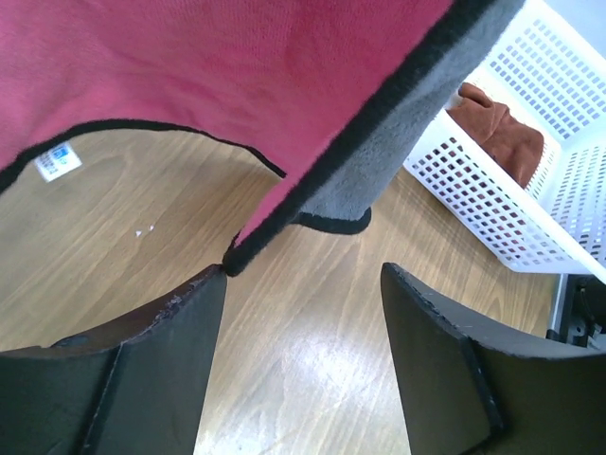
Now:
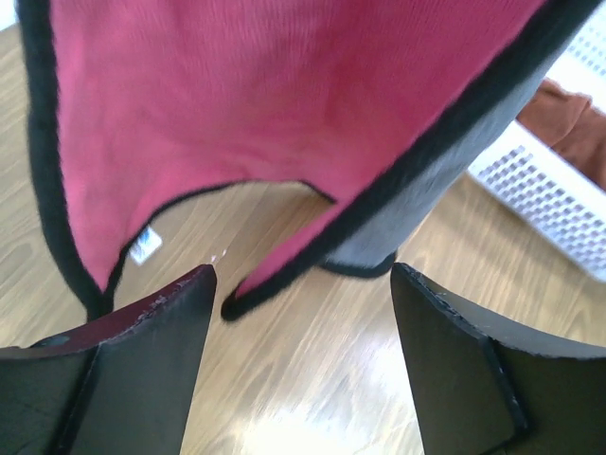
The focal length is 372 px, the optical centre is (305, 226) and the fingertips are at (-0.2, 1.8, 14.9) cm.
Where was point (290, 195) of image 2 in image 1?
[227, 172]
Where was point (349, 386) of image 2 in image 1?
[281, 369]
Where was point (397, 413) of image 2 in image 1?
[328, 396]
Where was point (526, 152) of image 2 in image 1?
[456, 144]
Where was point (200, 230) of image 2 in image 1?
[125, 202]
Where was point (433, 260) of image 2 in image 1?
[367, 246]
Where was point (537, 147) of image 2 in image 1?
[466, 140]
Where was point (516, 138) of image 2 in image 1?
[447, 131]
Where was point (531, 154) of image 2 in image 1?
[460, 147]
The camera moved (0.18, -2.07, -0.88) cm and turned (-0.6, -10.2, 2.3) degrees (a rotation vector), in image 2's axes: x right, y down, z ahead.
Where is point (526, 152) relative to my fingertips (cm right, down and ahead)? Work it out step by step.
Match in image 1: (456, 144)
Lens distortion: small
Corrected for the turn = (456, 144) rotated by (0.6, 10.2, -2.3) degrees = (537, 124)
Disparity in y = 124 - 152 = -28 px
Pixels from centre = 124 - 226 = -102 px
Depth = (focal length * move down - pixels from centre * move ahead) / disparity = (372 * (-2.07) - (-102) * (-0.88)) / (-28) = (-770.04 - 89.76) / (-28) = -859.8 / (-28) = 30.7 cm
Right of the camera ~ 18.5 cm
Down from the camera ~ -6.2 cm
Offset = (right, down, depth) - fingertips = (18.5, -6.2, 30.7) - (-0.2, 1.8, 14.9) = (18.7, -8.0, 15.8) cm
Is that point where the fingertips would close? no
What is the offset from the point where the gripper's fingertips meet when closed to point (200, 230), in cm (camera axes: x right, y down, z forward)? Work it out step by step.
Match in image 1: (125, 202)
Lens distortion: small
Corrected for the turn = (125, 202) rotated by (0.6, 10.2, -2.3) degrees = (200, 205)
Disparity in y = 205 - 230 = -25 px
Pixels from centre = 205 - 226 = -21 px
Depth = (focal length * move down - pixels from centre * move ahead) / disparity = (372 * (-2.07) - (-21) * (-0.88)) / (-25) = (-770.04 - 18.48) / (-25) = -788.52 / (-25) = 31.5 cm
Right of the camera = (x - centre x) * depth / focal length = (200 - 305) * 31.5 / 372 = -8.9 cm
Down from the camera = (y - centre y) * depth / focal length = (230 - 226) * 31.5 / 372 = 0.3 cm
Offset = (right, down, depth) - fingertips = (-8.9, 0.3, 31.5) - (-0.2, 1.8, 14.9) = (-8.7, -1.5, 16.6) cm
Is that point where the fingertips would close? no
